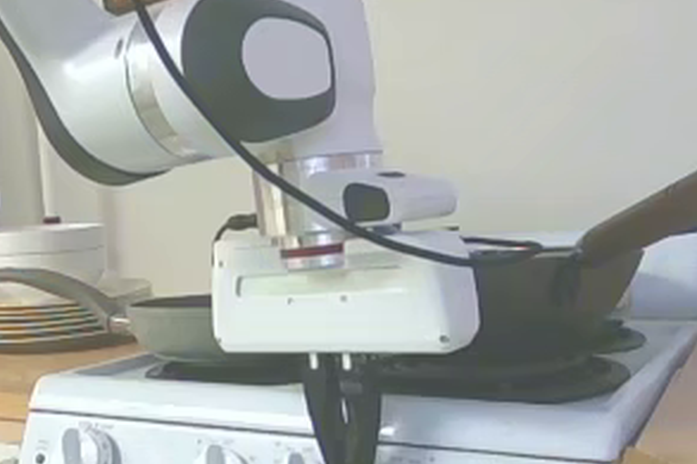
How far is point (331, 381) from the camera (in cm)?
62.6
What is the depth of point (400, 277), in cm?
57.2
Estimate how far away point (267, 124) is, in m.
0.517
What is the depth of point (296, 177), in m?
0.578
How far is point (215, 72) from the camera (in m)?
0.493
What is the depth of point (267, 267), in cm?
63.5
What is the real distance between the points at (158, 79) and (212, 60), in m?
0.035
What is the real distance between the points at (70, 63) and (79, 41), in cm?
1.5
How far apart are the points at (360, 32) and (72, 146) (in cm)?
19.0
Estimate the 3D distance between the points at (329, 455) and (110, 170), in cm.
23.3
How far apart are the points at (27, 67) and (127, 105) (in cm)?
8.2
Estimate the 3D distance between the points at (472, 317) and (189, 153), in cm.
19.3
